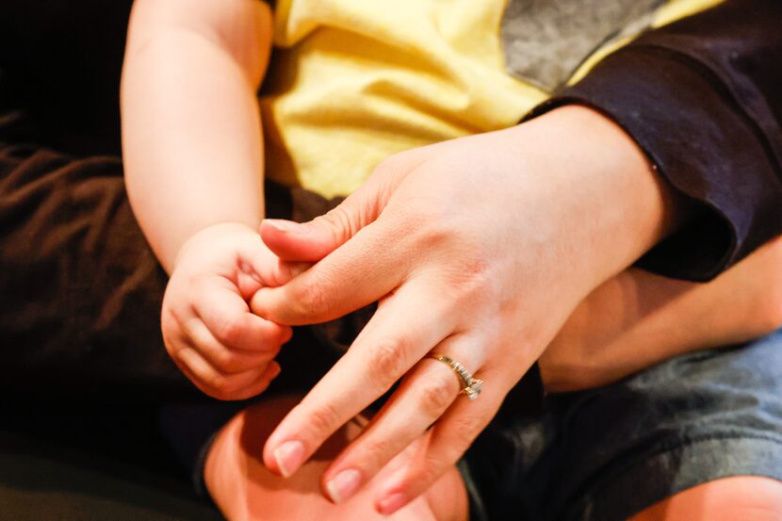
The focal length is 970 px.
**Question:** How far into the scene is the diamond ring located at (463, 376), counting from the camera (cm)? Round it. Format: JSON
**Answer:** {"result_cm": 31}

